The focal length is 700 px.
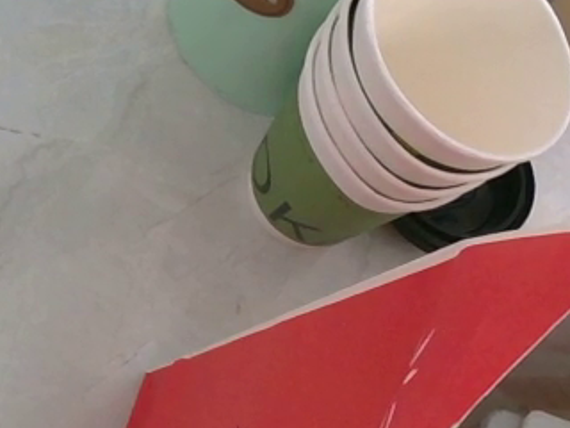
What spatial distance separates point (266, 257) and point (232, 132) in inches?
2.67

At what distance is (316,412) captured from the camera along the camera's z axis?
126 millimetres

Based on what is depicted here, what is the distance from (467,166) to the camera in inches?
9.23

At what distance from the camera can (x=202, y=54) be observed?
362 millimetres

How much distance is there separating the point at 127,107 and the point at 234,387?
0.21m

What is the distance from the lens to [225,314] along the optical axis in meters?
0.34

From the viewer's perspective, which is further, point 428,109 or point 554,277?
point 428,109

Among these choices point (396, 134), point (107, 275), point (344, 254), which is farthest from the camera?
point (344, 254)

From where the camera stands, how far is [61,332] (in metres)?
0.31

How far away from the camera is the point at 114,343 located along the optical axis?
0.32m

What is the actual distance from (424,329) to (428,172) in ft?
0.47

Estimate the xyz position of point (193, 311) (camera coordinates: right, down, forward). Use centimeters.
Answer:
(-4.3, 4.6, 33.7)

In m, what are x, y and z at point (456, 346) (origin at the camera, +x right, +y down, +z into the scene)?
(0.024, 0.018, 0.094)

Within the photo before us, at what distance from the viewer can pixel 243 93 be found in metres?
0.37

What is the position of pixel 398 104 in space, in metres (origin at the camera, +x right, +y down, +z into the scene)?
(0.036, -0.034, 0.222)

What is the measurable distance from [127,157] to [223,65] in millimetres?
65

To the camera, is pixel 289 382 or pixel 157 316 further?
pixel 157 316

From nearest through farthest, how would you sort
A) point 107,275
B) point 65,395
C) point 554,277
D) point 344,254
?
point 554,277
point 65,395
point 107,275
point 344,254

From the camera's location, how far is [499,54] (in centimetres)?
27.4

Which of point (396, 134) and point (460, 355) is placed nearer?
point (460, 355)

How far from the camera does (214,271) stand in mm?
347

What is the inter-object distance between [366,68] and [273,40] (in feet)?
0.34
